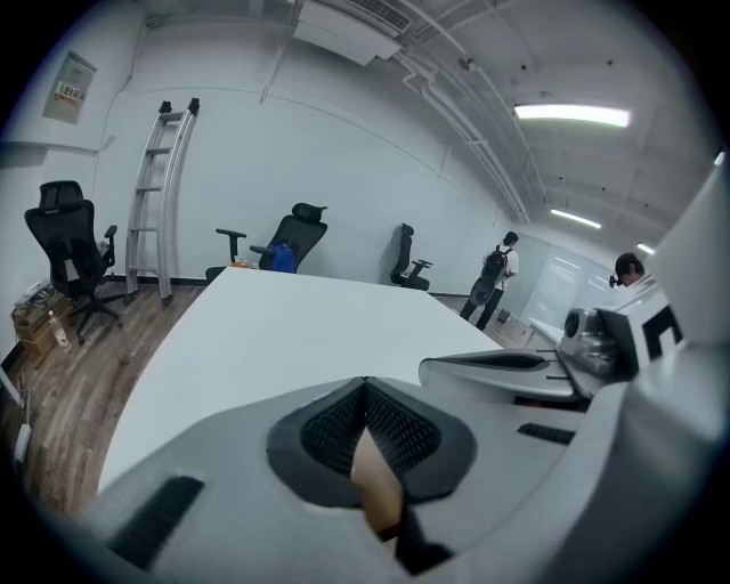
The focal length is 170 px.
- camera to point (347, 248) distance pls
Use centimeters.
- 225.9 centimeters
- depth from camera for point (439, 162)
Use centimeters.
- 226.6 centimeters
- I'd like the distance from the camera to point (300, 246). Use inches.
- 50.2 inches
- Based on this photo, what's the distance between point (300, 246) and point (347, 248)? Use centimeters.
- 104.7 centimeters
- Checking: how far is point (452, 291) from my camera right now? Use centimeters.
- 390.0 centimeters
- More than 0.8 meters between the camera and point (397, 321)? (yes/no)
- no
